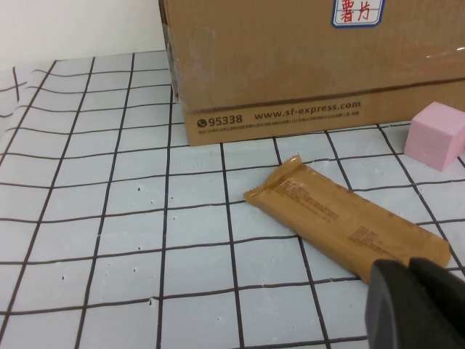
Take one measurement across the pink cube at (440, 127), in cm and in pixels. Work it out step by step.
True size: about 5.1 cm
Edge pixels: (427, 164), (448, 106)
Apparent size = sqrt((448 - 427)^2 + (164 - 106)^2) = 62 px
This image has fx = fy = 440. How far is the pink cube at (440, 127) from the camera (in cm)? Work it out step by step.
Distance from the camera = focal length * true size / apparent size = 440 * 5.1 / 62 = 36.2 cm
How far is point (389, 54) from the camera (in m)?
0.36
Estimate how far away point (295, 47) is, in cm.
34.3
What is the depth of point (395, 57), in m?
0.36
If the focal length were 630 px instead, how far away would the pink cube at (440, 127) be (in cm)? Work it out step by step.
Distance from the camera = focal length * true size / apparent size = 630 * 5.1 / 62 = 51.8 cm
